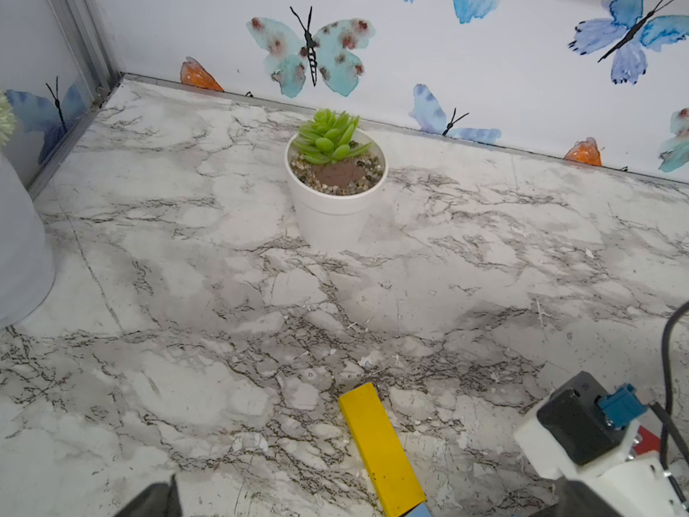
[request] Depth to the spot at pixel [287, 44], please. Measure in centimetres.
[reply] 49.5 centimetres
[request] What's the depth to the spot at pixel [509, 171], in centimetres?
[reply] 50.3 centimetres
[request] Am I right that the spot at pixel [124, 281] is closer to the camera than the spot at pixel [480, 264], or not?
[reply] yes
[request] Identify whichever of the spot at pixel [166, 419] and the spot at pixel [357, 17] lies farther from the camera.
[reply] the spot at pixel [357, 17]
